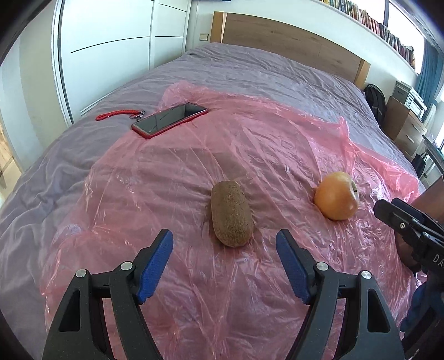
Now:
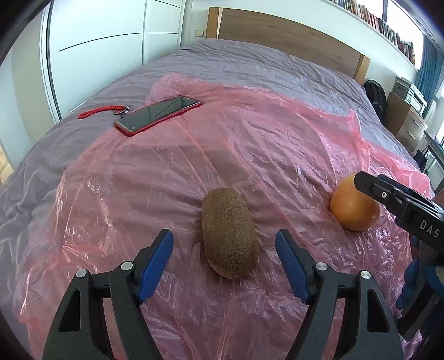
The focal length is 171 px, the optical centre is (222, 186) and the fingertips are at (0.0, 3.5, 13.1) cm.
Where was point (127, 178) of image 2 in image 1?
[151, 172]
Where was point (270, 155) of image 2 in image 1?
[265, 157]
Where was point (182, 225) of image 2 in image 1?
[195, 208]
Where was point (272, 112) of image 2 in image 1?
[269, 120]
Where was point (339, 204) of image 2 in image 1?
[322, 197]
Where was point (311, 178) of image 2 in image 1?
[298, 176]
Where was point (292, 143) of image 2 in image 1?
[284, 147]
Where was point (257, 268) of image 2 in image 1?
[252, 241]
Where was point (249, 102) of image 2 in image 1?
[249, 110]
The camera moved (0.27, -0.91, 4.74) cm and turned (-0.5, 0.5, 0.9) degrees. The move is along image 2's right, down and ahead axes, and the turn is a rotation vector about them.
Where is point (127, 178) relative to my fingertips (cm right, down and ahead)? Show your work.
Match in image 1: (151, 172)
Lens distortion: too large to triangulate
Depth by eye ≈ 14.5 cm
Right of the camera ≈ -9.1 cm
Down from the camera ≈ -0.8 cm
From the fingertips = (right, down, depth) - fingertips = (-9.1, -0.8, 14.5) - (0.0, 3.5, 13.1) = (-9.1, -4.3, 1.4) cm
Between the fingers? no
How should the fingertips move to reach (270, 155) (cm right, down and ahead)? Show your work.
Match in image 1: (265, 157)
Lens distortion: small
With the camera's turn undone = (265, 157) rotated by (0.5, -0.5, -0.9) degrees = (263, 155)
Disparity in x = 263 - 270 = -7 px, too small to triangulate
Depth by eye ≈ 18.4 cm
Right of the camera ≈ 5.4 cm
Down from the camera ≈ -3.5 cm
From the fingertips = (right, down, depth) - fingertips = (5.4, -3.5, 18.4) - (0.0, 3.5, 13.1) = (5.4, -7.0, 5.3) cm
Between the fingers? no
